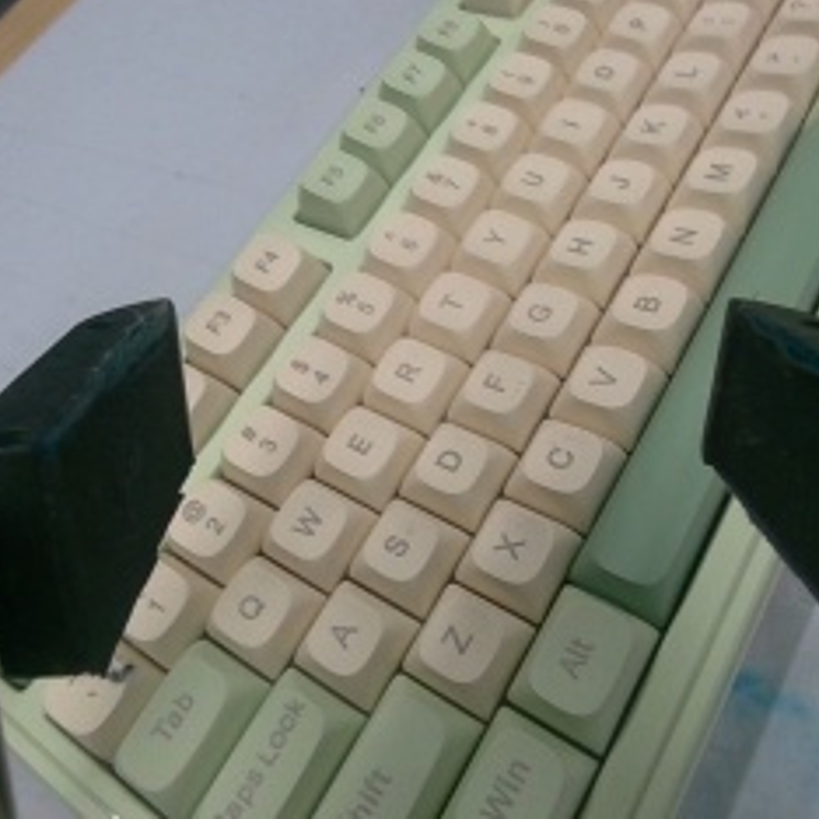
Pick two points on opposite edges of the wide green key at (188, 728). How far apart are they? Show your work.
True size ≈ 1.6 cm
Endpoints: (152, 704), (225, 752)
Size in the image = √((225 - 152)² + (752 - 704)²) = 87 px
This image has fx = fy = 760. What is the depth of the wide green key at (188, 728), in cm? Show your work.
Distance from the camera = focal length × true size / size in the image = 760 × 1.6 / 87 = 14.0 cm
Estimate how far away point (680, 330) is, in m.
0.15
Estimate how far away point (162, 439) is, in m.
0.10
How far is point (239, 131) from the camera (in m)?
0.28
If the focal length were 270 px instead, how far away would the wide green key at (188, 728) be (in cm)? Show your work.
Distance from the camera = focal length × true size / size in the image = 270 × 1.6 / 87 = 5.0 cm
